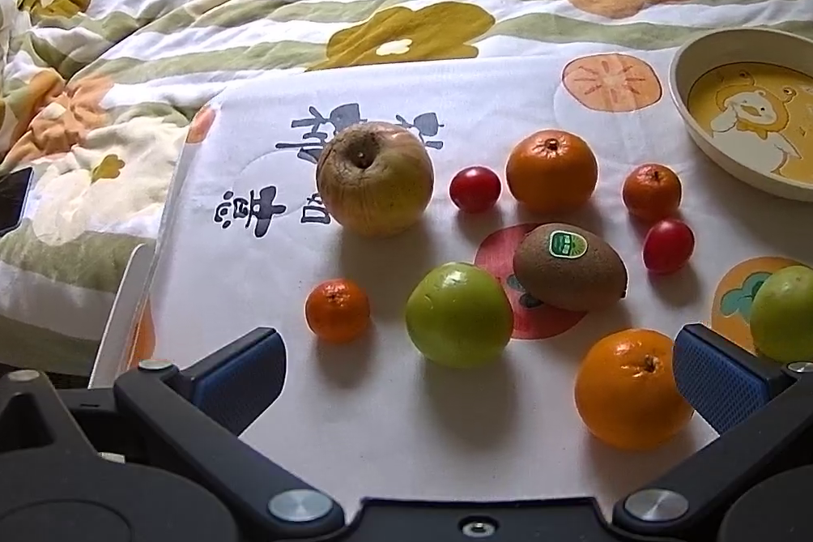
(1) For the kiwi at pixel (568, 267) to be kept by the crop, which half of the frame should be trimmed off, left or right?
A. right
B. left
Solution: B. left
(2) Suppose the phone at pixel (5, 205) is pushed on its left side, camera view. Does it slide toward the green fruit at pixel (459, 311)?
A. no
B. yes
Solution: B. yes
(3) Measuring each object's horizontal distance from the right edge of the image, which is farther, the green fruit at pixel (459, 311) or the phone at pixel (5, 205)?
A. the green fruit
B. the phone
Solution: B. the phone
